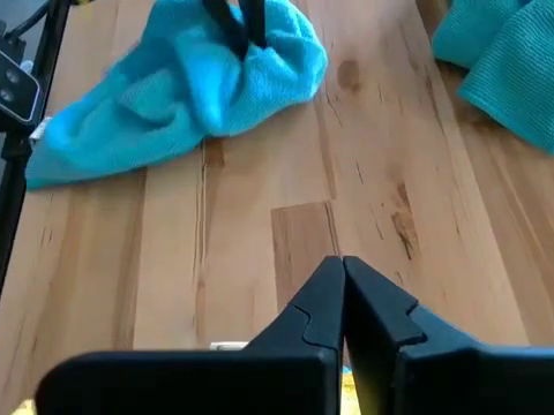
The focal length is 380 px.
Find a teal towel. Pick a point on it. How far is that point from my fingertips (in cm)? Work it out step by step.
Where the fingertips would meet: pixel (348, 272), depth ≈ 10.9 cm
Teal towel: pixel (179, 93), depth ≈ 25.1 cm
Ahead = object depth − fingertip depth = 25.1 − 10.9 = 14.2 cm
Right of the fingertips ≈ -10.0 cm
Down from the fingertips ≈ -9.6 cm
Total distance = √(ahead² + right² + down²) = √(14.2² + (-10.0)² + (-9.6)²) = 19.8 cm
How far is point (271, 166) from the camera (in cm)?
25.8
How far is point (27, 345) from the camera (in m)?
0.226
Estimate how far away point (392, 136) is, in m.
0.256
